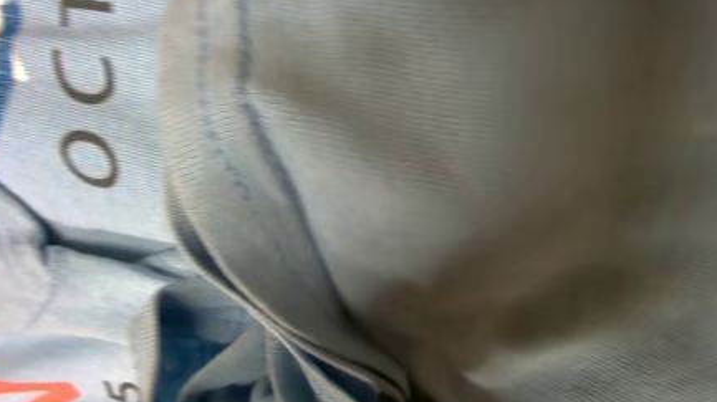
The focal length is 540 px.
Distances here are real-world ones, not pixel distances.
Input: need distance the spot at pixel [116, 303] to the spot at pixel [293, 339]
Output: 0.06 meters
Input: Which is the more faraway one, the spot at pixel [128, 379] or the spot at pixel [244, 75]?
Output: the spot at pixel [128, 379]
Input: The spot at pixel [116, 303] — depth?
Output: 0.15 meters
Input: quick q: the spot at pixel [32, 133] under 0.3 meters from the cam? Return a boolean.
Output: true
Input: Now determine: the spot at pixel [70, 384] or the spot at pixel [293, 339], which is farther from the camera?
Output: the spot at pixel [70, 384]
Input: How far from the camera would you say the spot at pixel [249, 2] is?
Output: 0.10 meters
